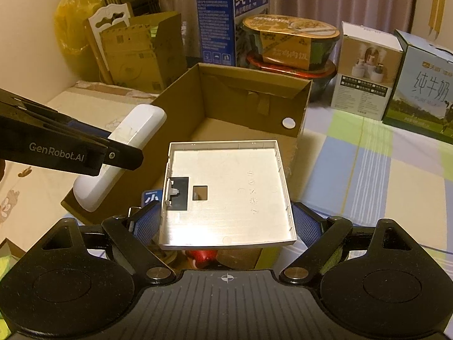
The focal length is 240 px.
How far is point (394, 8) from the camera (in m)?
0.92
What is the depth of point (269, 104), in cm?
40.8
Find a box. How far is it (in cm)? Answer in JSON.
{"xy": [371, 54], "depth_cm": 37.5}
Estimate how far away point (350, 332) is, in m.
0.03
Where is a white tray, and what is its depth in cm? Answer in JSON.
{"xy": [245, 210], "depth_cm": 14.2}
